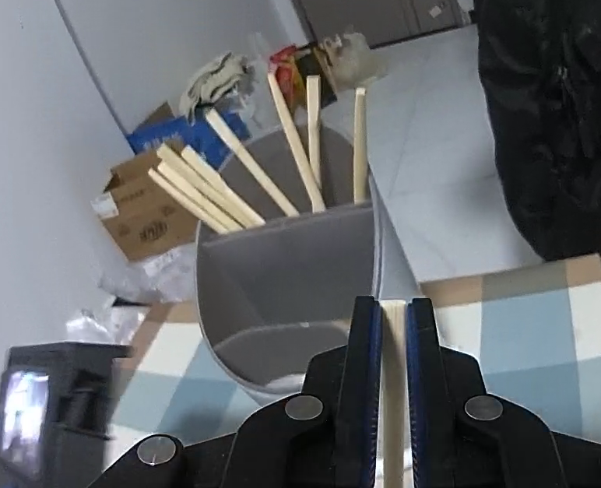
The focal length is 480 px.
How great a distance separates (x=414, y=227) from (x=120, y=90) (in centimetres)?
98.9

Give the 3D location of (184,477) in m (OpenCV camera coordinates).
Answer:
(-0.021, 0.040, 0.074)

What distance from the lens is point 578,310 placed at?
0.273m

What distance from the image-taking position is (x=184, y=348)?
1.421 ft

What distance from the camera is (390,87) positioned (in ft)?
5.957

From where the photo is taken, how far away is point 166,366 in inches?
16.62

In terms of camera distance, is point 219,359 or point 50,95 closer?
point 219,359

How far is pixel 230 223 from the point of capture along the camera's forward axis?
10.30 inches

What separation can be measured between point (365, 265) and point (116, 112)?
4.424 feet

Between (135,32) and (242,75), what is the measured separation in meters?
0.418

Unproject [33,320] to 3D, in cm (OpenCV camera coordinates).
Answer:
(-66.8, 20.2, 104.8)

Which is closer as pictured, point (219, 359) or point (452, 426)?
point (452, 426)

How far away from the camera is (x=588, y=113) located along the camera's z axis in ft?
1.067

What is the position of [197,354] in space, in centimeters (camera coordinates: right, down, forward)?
(-9.5, 9.9, 41.9)

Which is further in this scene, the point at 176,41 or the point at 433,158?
the point at 176,41

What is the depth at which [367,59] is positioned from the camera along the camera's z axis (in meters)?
1.935

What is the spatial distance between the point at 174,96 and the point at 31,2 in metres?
0.649

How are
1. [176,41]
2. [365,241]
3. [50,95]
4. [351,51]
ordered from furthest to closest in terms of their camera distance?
[351,51] → [176,41] → [50,95] → [365,241]

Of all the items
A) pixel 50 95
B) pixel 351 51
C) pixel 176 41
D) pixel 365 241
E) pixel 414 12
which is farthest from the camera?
pixel 414 12

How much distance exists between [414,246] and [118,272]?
791 mm

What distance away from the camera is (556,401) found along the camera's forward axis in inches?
9.33

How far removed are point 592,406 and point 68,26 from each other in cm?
147.9

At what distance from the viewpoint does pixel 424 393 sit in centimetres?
8.8
